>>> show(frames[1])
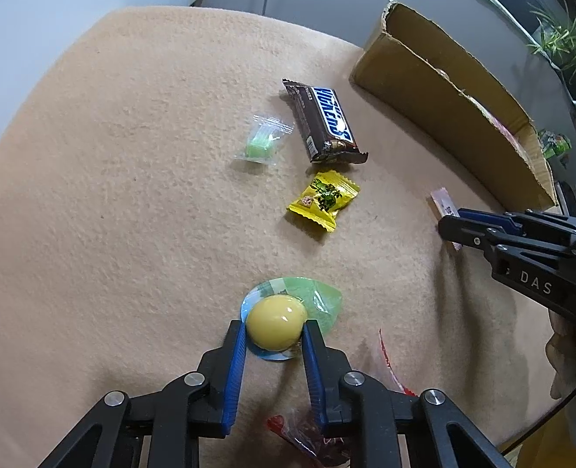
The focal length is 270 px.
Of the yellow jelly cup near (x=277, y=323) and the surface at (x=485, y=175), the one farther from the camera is the surface at (x=485, y=175).
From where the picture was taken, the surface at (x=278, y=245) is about 0.140m away.
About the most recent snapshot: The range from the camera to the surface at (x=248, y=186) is 0.146m.
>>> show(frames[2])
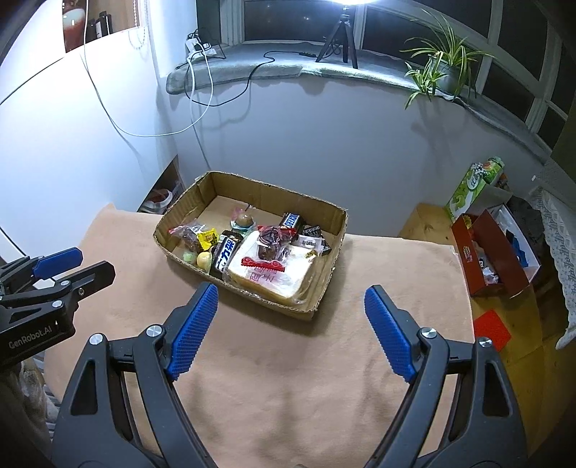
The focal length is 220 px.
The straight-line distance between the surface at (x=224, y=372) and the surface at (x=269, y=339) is 0.077m.
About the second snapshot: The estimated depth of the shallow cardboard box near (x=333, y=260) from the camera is 0.284m.
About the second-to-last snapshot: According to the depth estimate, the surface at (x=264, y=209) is 0.144m from the camera.
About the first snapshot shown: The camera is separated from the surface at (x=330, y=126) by 0.154m.
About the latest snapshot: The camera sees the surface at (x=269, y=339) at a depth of 0.268m.
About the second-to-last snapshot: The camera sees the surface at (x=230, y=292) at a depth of 0.125m.
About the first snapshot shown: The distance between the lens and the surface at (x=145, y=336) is 0.106m.
